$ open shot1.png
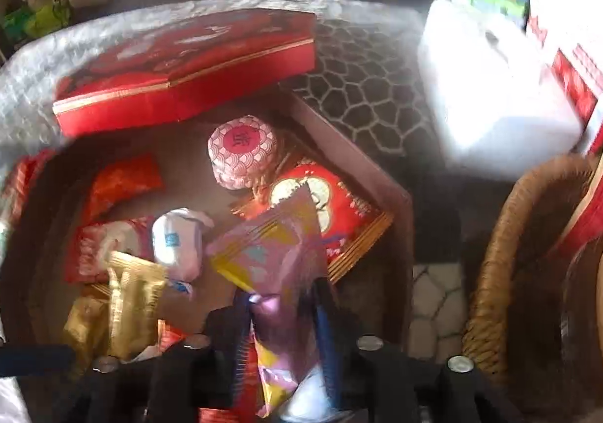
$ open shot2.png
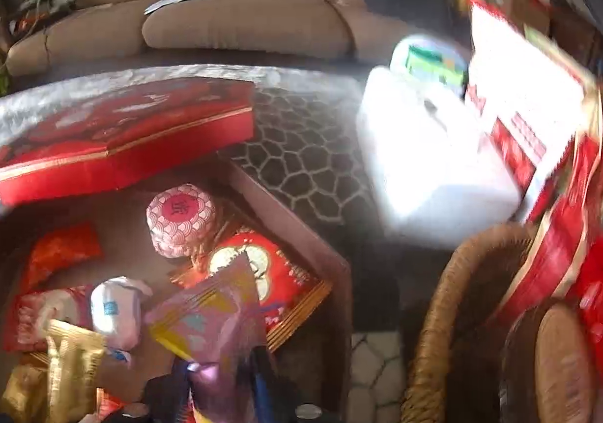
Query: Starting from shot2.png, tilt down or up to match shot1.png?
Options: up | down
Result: down
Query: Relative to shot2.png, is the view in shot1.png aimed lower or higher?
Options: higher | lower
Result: lower
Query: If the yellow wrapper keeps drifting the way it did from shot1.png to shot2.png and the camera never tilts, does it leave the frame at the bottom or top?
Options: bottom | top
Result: bottom
